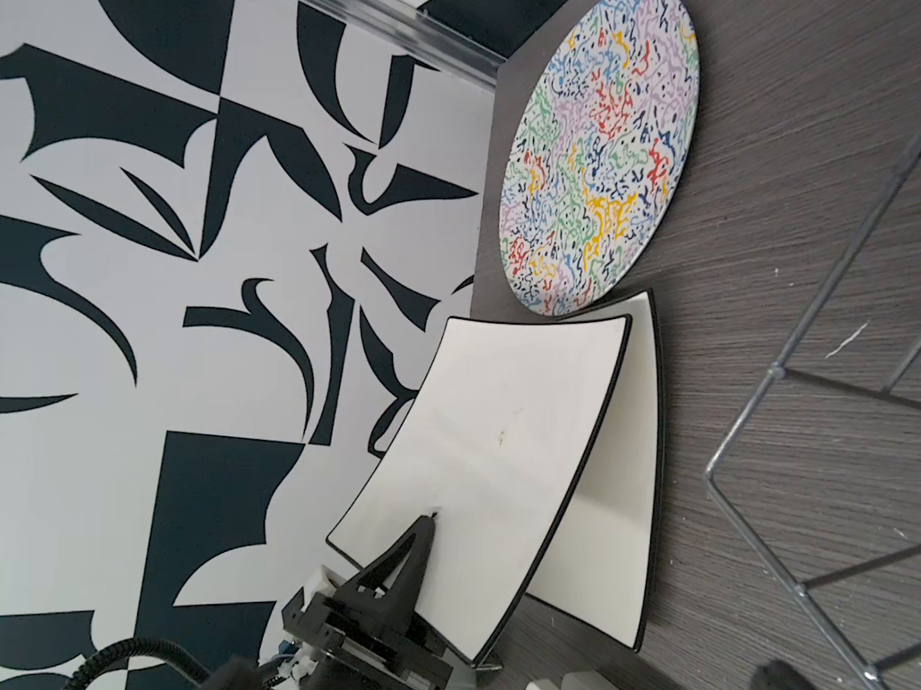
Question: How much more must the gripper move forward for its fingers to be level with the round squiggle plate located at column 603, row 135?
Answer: 16.7 inches

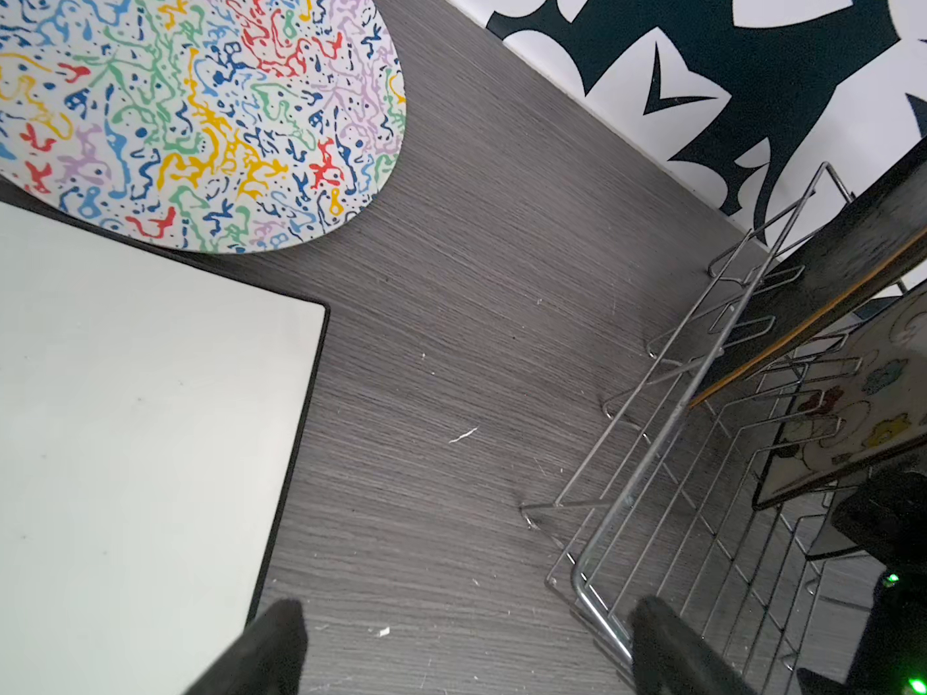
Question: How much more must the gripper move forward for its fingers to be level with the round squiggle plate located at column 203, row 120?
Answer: 9.0 inches

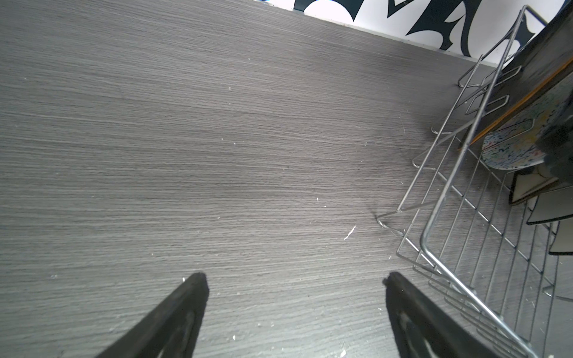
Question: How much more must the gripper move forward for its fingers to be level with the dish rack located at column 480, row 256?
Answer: 5.6 inches

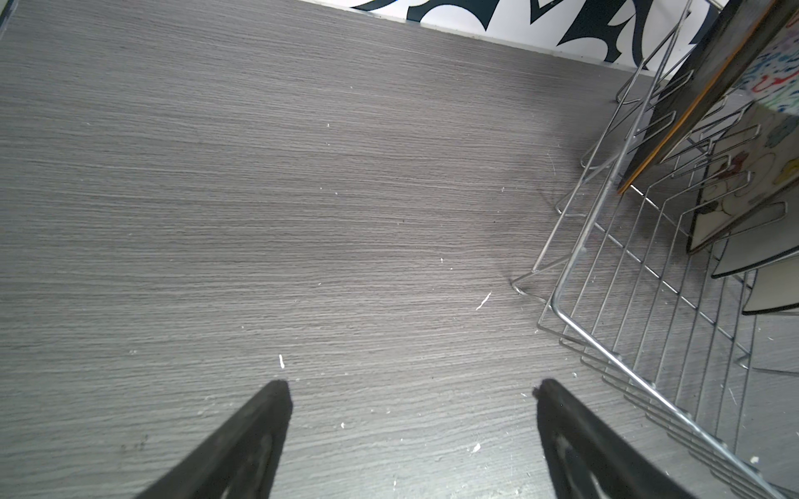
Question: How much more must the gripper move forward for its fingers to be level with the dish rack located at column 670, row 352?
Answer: 6.2 inches

